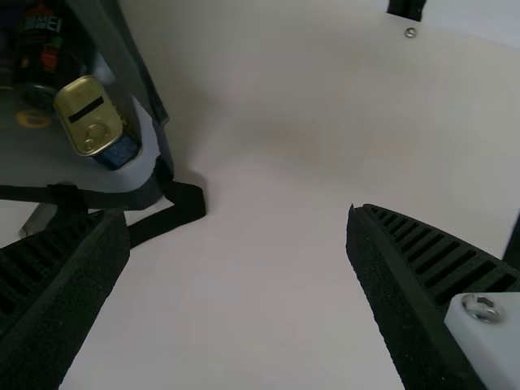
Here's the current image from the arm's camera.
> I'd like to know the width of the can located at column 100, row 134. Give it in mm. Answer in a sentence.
To grasp the can located at column 100, row 134, the gripper must open about 58 mm.
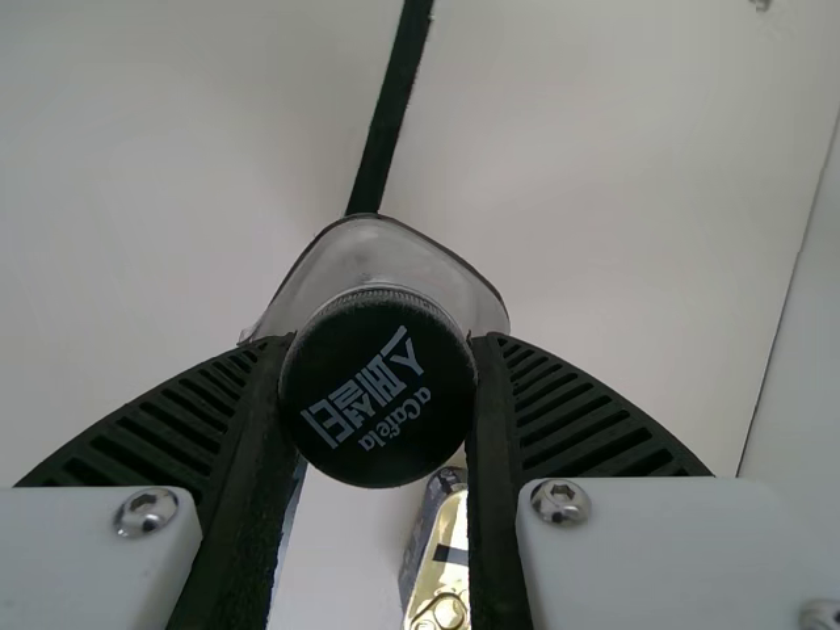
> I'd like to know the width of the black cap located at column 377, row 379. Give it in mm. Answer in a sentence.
To grasp the black cap located at column 377, row 379, the gripper must open about 37 mm.
